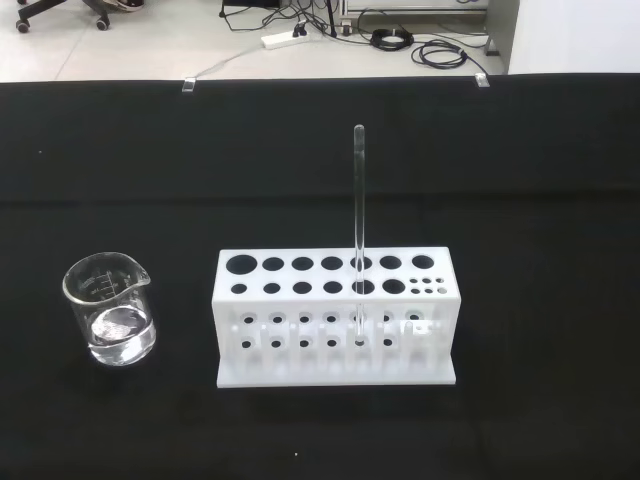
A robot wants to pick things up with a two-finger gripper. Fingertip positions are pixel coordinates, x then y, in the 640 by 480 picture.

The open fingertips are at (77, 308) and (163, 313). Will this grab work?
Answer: No

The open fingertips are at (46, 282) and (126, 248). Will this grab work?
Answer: No

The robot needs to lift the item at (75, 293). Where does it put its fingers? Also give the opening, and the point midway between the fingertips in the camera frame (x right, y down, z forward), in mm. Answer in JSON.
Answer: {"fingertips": [[61, 314], [158, 282]], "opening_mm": 90, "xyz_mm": [-200, 54, 582]}

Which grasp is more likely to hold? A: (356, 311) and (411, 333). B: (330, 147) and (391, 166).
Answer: B

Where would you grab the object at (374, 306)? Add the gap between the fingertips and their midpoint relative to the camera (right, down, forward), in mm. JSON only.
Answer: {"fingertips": [[336, 162], [377, 165]], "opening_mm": 33, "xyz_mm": [28, -62, 492]}

